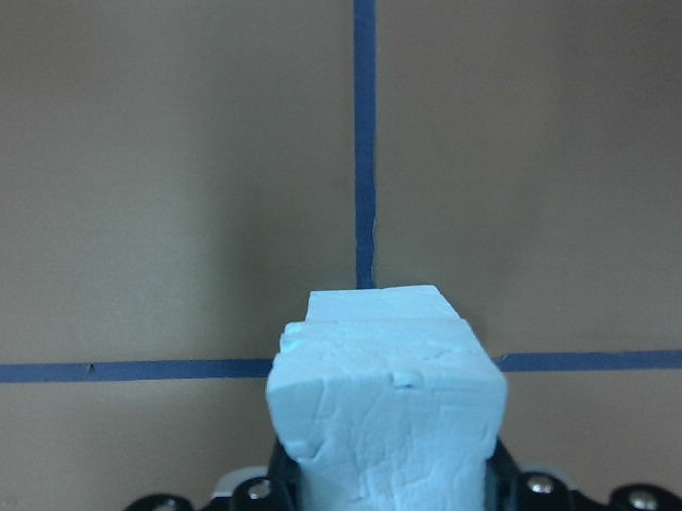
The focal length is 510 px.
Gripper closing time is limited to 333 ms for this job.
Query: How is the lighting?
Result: The lighting is dim on the surface, with the pale block looking much brighter.
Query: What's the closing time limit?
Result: 333 ms
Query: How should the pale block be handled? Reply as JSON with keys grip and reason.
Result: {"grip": "gentle", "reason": "its surface looks creased and could dent"}
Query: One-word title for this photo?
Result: Block
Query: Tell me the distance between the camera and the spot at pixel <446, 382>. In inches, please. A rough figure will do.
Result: ~5 inches
